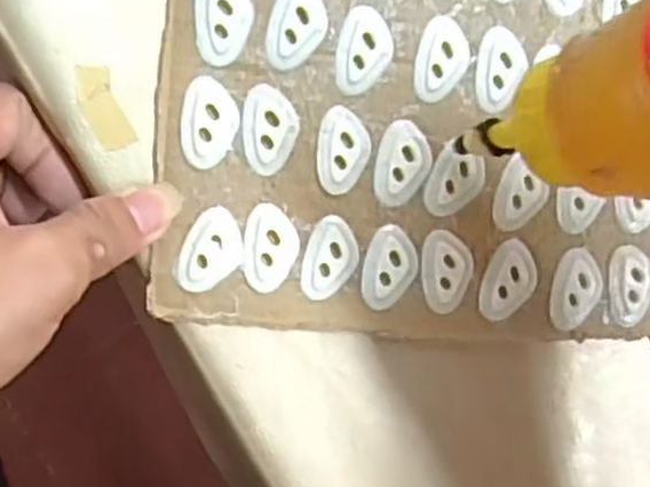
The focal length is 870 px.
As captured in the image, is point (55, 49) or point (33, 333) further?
point (55, 49)

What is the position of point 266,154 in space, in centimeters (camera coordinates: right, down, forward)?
(-1.8, -2.7, 26.7)

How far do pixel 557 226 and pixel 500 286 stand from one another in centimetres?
2.8

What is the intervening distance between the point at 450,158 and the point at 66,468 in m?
0.80

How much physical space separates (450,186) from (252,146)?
0.07m

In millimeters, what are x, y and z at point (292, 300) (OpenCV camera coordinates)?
(-10, 18, 273)

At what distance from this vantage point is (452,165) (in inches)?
11.10

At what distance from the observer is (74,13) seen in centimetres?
25.2

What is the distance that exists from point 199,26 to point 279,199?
5.7 cm

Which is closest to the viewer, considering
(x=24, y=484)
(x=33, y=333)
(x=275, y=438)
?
(x=33, y=333)

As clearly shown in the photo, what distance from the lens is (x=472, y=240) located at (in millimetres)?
287

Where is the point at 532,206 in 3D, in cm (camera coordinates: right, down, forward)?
(6.7, -1.2, 29.1)

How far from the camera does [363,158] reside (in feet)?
0.90

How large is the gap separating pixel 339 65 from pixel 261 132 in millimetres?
32

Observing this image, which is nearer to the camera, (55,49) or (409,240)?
(55,49)

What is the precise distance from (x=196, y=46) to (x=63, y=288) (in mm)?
90

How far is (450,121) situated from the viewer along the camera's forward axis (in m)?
0.28

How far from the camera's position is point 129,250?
248mm

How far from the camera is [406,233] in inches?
11.09

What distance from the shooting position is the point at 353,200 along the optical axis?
27.7cm

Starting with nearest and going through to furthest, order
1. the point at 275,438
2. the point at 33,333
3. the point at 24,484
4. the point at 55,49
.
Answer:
the point at 33,333
the point at 55,49
the point at 275,438
the point at 24,484

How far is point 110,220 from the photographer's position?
0.799ft

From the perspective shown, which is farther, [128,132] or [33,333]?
[128,132]
